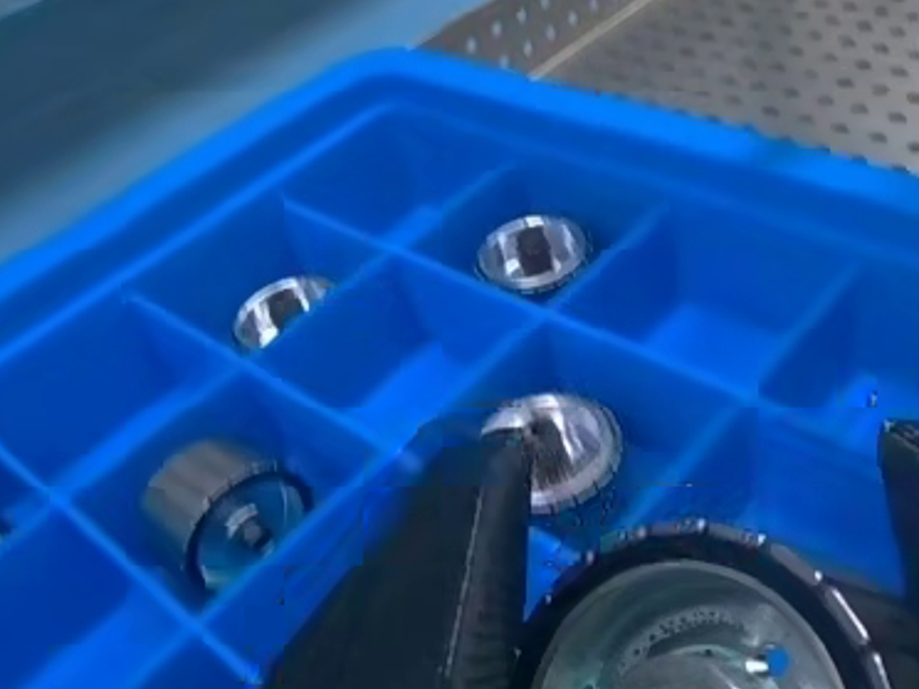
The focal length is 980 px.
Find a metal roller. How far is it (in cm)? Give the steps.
Location: (223, 502)
Endpoints: (167, 545), (277, 462)
Span in the image = √((277 - 167)² + (545 - 462)²) = 138 px
Real span ≈ 3.1 cm
Depth = focal length · real span / span in the image = 980 · 3.1 / 138 = 22.0 cm
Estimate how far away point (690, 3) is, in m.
0.47
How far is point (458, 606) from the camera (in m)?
0.07
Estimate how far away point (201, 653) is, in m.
0.20
